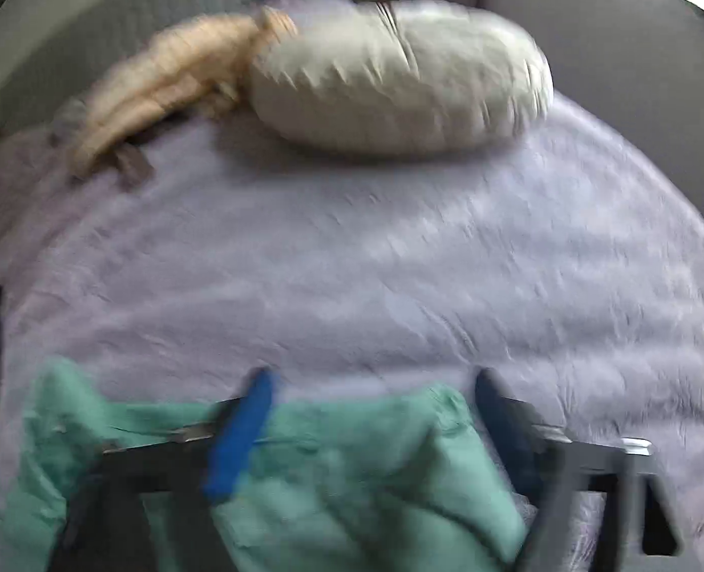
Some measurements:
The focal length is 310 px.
Q1. Judging from the image, how far is the surface at column 331, row 282 from the surface at column 364, row 465? Use millimetres. Just the number.
A1. 108

Q2. Distance of the surface at column 516, row 432 from the lens? Use millimetres. Just the number.
A2. 71

Q3. The surface at column 563, row 379 is less than 77 millimetres from camera, true?
A3. no

Q4. What's the as-the-crow-flies distance from the surface at column 563, row 379 to the surface at column 352, row 533? Use millimetres. Just the number.
A4. 133

Q5. distance camera the surface at column 515, row 433
Use millimetres. Just the number.
A5. 71

